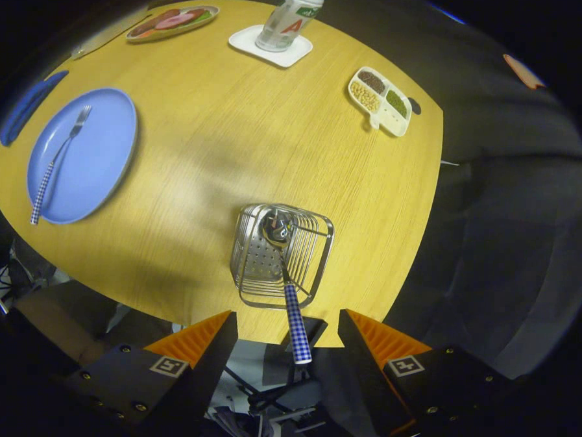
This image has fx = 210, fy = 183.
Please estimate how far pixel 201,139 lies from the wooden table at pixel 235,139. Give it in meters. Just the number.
0.045
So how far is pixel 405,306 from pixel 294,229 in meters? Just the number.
0.416
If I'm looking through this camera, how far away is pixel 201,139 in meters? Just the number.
0.241
